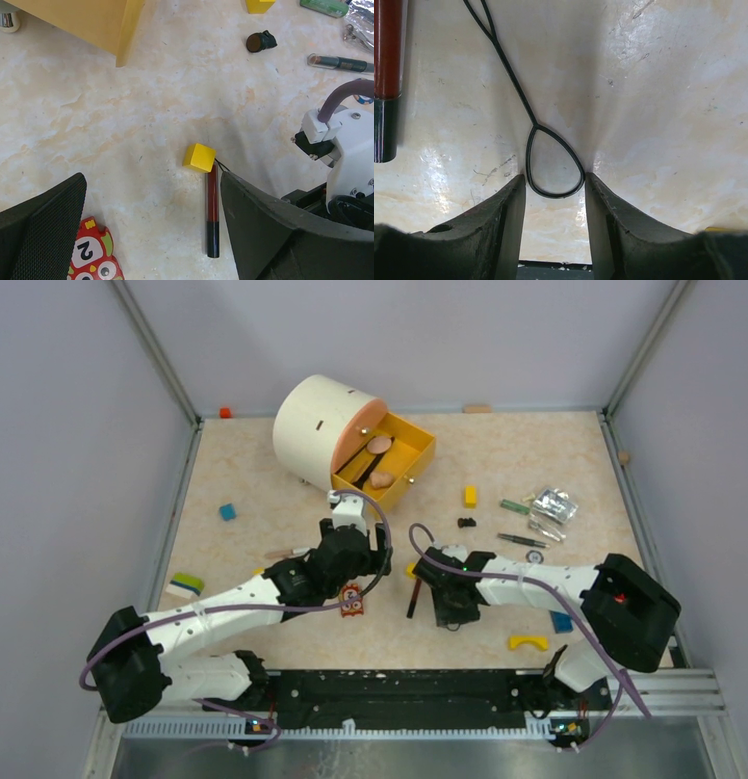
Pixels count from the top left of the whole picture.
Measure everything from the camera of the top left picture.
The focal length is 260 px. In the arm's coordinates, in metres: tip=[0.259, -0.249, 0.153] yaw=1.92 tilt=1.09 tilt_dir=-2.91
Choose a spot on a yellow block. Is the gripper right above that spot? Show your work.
Yellow block: pixel (200, 157)
Going straight down, the gripper lands at: (123, 187)
Gap right in the image: about 0.077 m
Gap up in the image: about 0.031 m
Image right, in the arm's axes = (cos(yaw), sin(yaw)) = (cos(1.92), sin(1.92)) = (-0.342, 0.940)
Image up, in the arm's axes = (-sin(yaw), cos(yaw)) = (-0.940, -0.342)
Move = gap right * image right + gap up * image up = 0.077 * (-0.342, 0.940) + 0.031 * (-0.940, -0.342) = (-0.055, 0.062) m
Goal = tip + move = (0.259, -0.249) + (-0.055, 0.062) = (0.204, -0.187) m
Length of the move = sqrt((-0.055)^2 + 0.062^2) = 0.083 m
Lined up (within 0.02 m)? 0.083 >= 0.02, so no
